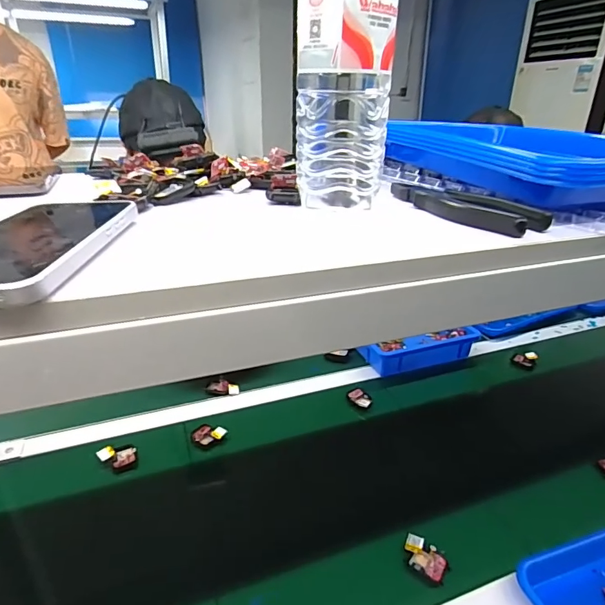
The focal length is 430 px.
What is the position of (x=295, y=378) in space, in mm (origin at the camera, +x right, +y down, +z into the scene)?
(-14, 151, 858)

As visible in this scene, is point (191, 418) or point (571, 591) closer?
point (571, 591)

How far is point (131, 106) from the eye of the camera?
847mm

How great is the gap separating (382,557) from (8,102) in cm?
151.5

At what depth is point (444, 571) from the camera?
500 mm

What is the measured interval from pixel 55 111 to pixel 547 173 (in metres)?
1.564

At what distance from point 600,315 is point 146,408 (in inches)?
43.66

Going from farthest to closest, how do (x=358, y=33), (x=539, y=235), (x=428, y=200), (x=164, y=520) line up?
(x=164, y=520) > (x=428, y=200) > (x=539, y=235) > (x=358, y=33)

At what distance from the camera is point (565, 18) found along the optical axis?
1877 mm

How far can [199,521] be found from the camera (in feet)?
3.378

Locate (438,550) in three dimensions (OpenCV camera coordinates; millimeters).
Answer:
(164, 300, 520)

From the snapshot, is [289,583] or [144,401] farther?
[144,401]

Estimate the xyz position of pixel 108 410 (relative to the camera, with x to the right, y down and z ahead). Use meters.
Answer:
(-0.335, 0.187, 0.741)

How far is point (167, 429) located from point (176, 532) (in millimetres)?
442

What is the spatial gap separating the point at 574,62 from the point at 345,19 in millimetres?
2136

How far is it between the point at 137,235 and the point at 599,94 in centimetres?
220.6

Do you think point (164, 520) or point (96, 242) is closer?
point (96, 242)

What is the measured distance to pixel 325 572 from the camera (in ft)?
1.689

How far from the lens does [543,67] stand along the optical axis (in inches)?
79.74

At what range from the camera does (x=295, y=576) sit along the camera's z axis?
20.17 inches

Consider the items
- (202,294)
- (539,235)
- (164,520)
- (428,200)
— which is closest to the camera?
(202,294)

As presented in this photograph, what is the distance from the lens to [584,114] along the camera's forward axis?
1.811 metres

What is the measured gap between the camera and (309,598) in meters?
0.491
